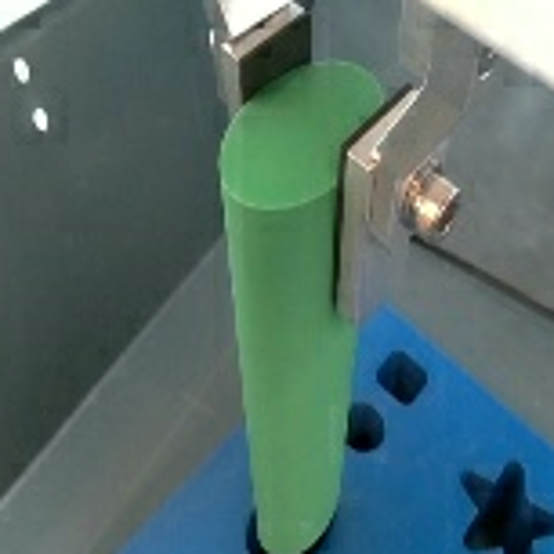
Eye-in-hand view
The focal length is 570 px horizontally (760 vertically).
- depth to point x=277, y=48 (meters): 0.133
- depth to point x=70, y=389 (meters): 0.328
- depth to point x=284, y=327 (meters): 0.136
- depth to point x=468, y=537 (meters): 0.249
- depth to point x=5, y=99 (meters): 0.278
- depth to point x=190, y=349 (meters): 0.360
